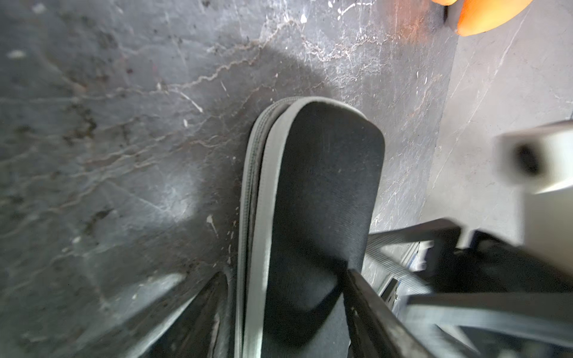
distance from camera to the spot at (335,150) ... 8.6 cm
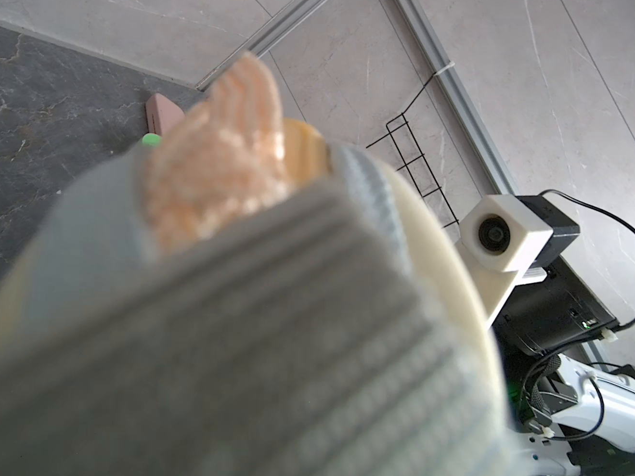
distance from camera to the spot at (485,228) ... 20.1 cm
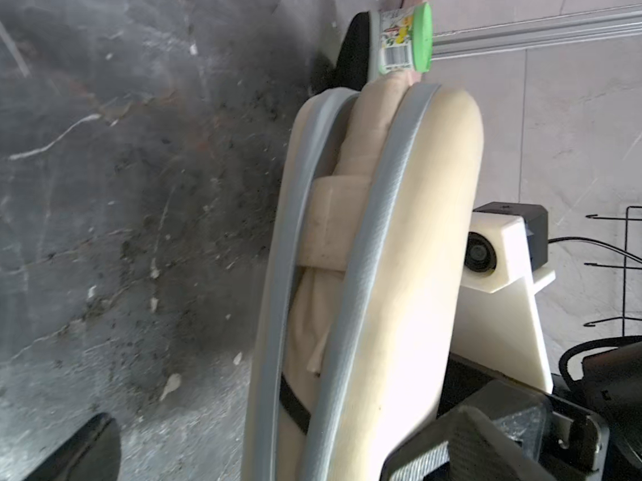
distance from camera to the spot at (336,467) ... 10.2 cm
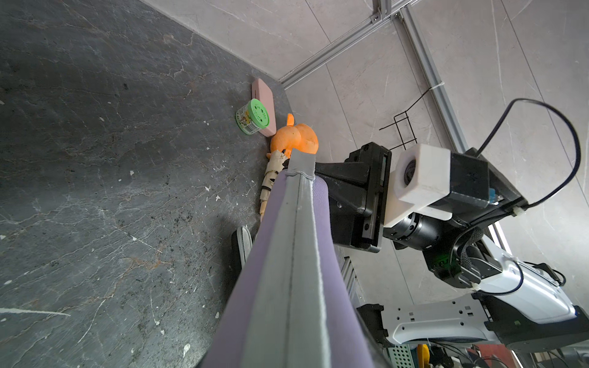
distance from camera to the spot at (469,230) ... 22.6 cm
